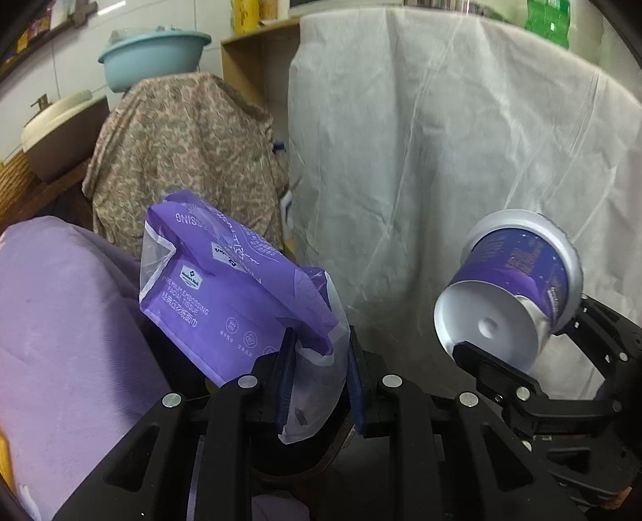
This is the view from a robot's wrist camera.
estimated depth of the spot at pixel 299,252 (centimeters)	74.2
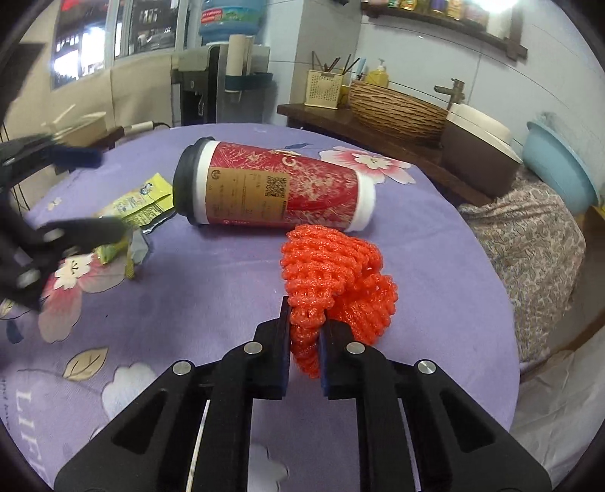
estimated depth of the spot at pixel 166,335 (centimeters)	14.1
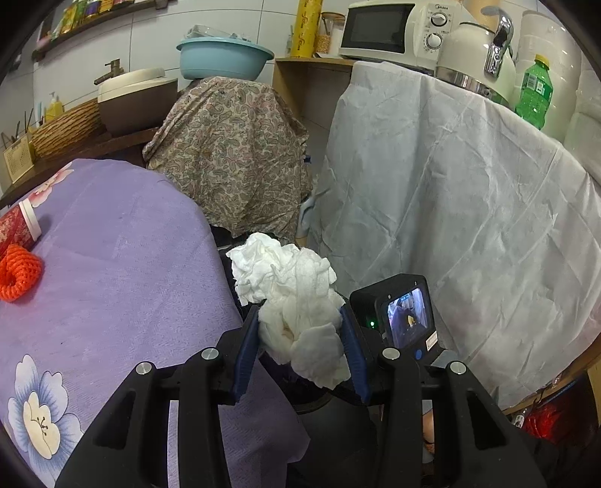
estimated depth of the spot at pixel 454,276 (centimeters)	30.9
